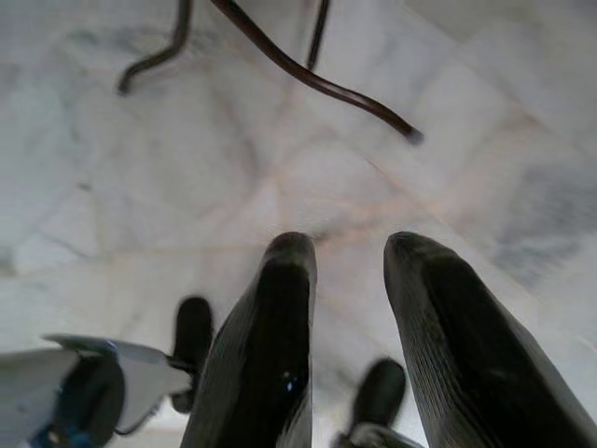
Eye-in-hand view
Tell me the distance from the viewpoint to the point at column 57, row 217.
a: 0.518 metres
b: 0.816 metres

b: 0.816 metres

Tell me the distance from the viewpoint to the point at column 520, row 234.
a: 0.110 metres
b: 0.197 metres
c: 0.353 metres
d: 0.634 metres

d: 0.634 metres

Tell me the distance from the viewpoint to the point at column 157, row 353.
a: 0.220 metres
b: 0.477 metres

b: 0.477 metres

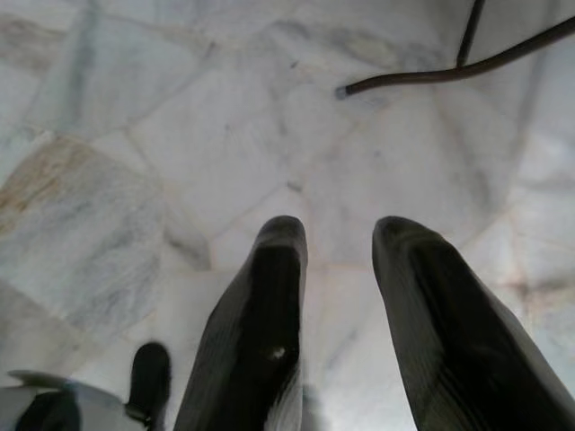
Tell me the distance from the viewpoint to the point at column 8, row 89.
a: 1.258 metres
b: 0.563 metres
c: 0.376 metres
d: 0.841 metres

d: 0.841 metres

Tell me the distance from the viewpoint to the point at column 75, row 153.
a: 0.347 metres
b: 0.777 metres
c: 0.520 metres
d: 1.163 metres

b: 0.777 metres

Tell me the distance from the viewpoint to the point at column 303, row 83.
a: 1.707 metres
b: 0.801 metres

b: 0.801 metres

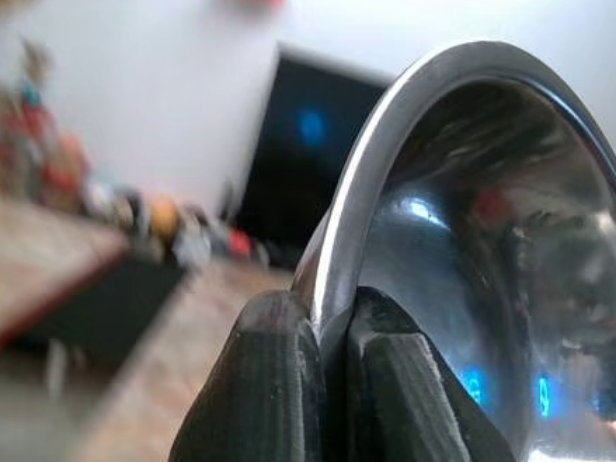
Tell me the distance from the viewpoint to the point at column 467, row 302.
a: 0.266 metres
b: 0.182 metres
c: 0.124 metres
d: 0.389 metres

b: 0.182 metres

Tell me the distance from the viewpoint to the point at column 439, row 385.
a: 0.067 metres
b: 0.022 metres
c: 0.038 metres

a: 0.067 metres

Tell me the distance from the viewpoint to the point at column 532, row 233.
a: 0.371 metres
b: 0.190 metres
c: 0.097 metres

b: 0.190 metres

